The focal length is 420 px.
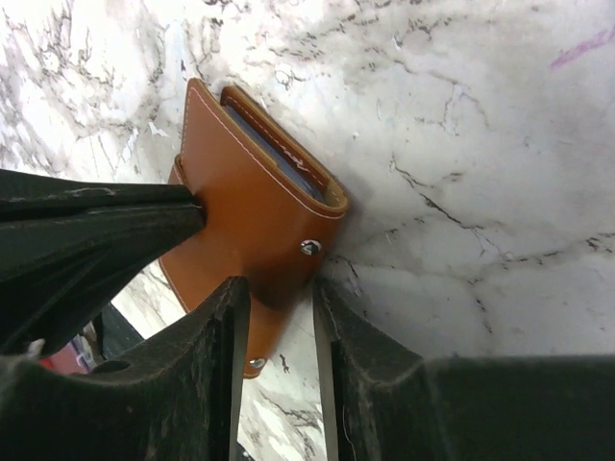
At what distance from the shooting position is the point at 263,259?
0.142m

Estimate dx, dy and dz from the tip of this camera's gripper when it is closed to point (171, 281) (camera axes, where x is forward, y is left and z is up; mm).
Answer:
(51, 56, -5)

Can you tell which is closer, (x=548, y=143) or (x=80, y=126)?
(x=548, y=143)

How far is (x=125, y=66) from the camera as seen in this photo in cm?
20.8

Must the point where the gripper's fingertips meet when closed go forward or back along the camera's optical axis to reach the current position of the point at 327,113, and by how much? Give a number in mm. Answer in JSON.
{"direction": "back", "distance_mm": 22}

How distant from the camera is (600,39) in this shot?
7.8 centimetres

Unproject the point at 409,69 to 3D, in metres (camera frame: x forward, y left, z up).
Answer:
(0.105, -0.025, 0.040)

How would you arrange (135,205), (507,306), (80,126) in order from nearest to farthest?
1. (507,306)
2. (135,205)
3. (80,126)

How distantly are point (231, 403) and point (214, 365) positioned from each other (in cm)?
2.3

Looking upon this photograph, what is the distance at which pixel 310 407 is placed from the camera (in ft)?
0.597

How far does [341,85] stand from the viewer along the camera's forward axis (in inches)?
4.76

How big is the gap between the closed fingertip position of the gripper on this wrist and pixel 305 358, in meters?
0.043

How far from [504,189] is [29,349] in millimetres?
157

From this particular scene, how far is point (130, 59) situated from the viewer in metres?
0.203

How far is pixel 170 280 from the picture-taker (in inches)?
7.82

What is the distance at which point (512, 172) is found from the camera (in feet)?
0.312

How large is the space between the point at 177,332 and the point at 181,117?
122 mm

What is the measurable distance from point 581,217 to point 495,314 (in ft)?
0.108

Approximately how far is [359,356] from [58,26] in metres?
0.288

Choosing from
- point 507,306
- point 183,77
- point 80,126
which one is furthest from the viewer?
point 80,126

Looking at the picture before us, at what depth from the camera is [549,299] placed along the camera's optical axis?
0.321ft

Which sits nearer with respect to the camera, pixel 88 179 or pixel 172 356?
pixel 172 356

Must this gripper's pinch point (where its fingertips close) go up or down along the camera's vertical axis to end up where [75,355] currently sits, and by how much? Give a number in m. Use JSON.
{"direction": "down", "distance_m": 0.139}

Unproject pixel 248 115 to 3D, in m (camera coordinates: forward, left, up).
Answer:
(0.147, 0.021, 0.041)

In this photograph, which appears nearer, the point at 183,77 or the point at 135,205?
the point at 135,205

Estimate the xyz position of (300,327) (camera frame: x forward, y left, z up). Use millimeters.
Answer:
(170, 3, -39)

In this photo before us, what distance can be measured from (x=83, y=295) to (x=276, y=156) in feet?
0.279
